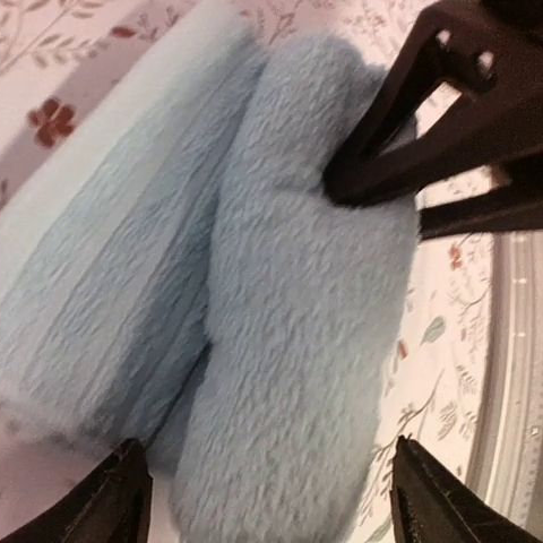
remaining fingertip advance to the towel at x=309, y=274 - 3.2 centimetres
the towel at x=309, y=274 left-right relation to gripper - Right
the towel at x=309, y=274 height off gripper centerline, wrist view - 4.0 centimetres up
